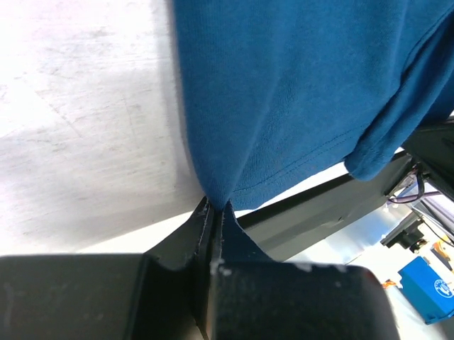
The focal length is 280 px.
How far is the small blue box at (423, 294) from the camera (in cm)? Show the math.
True size ≈ 36.4 cm
Opposite edges: (411, 304), (443, 280)
Apparent size = √((443 − 411)² + (304 − 280)²) = 40 px
Depth = focal length × true size / apparent size = 280 × 36.4 / 40 = 254.8 cm
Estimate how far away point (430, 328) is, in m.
2.50
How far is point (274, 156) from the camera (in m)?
0.15
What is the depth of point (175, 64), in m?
0.08
